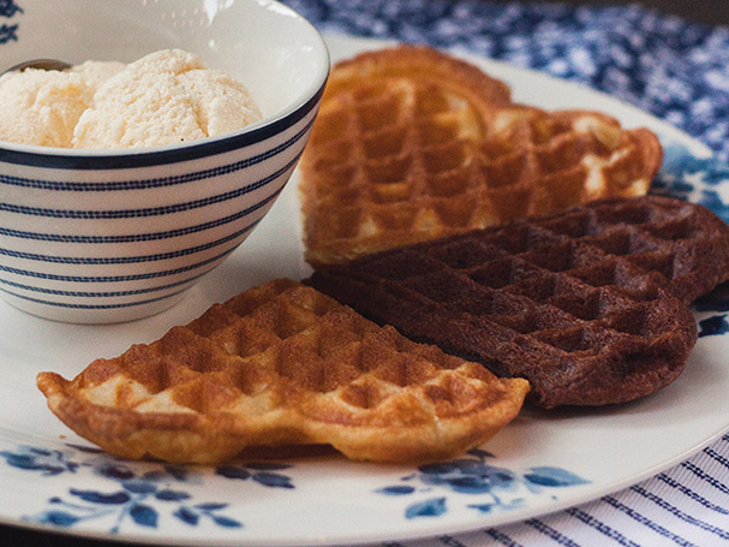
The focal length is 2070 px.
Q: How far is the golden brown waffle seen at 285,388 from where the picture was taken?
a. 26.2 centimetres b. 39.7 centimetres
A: b. 39.7 centimetres
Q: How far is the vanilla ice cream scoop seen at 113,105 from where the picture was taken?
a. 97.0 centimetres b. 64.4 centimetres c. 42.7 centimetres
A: c. 42.7 centimetres
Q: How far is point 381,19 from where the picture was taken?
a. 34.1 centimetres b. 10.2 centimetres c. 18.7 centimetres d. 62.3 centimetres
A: d. 62.3 centimetres
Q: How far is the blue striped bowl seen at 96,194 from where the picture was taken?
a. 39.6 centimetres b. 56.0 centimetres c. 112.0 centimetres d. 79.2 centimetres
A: a. 39.6 centimetres
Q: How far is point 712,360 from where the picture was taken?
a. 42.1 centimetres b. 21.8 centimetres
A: a. 42.1 centimetres
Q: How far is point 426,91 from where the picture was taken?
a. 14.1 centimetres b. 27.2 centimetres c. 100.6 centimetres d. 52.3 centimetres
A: d. 52.3 centimetres
